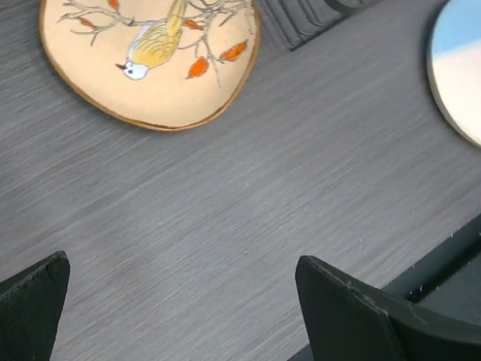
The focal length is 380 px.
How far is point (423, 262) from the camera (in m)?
0.427
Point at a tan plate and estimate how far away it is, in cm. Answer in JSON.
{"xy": [159, 52], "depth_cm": 35.9}
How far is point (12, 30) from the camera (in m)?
0.339
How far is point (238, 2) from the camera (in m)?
0.371
